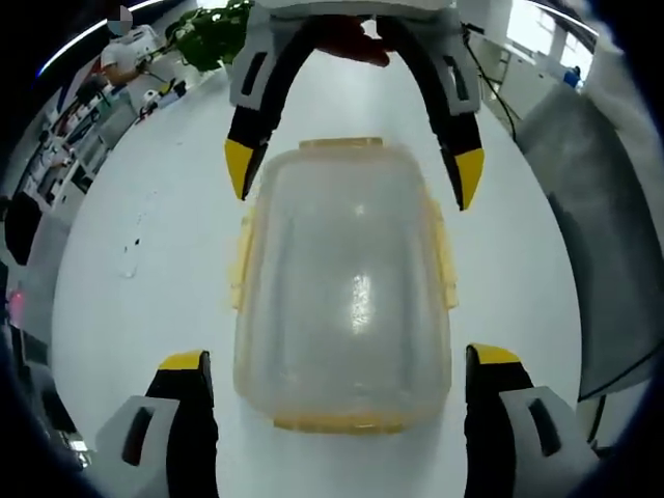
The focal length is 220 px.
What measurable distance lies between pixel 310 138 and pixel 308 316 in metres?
0.218

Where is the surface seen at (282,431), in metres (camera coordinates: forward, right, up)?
(0.129, -0.044, -0.146)

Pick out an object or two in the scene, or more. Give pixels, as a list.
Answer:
- potted plant (213,29)

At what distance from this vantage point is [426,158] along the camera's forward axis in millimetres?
233

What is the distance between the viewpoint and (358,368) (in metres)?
0.145

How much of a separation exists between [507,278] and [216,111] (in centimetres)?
55.1

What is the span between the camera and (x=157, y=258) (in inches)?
7.99

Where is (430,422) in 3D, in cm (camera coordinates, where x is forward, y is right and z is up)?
(12.3, 7.4, -13.8)

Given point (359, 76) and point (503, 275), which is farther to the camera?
point (359, 76)

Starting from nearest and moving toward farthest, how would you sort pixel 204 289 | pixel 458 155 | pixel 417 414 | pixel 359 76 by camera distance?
pixel 458 155, pixel 417 414, pixel 204 289, pixel 359 76

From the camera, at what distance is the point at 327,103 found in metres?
0.299

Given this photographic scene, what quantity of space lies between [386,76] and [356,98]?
139 millimetres

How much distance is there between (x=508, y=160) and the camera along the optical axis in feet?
0.763

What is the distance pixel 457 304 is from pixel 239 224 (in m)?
0.220

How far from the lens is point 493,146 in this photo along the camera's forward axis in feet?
0.800

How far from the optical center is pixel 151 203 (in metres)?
0.245

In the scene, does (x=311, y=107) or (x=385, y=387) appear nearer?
(x=385, y=387)

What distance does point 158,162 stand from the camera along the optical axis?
293 mm
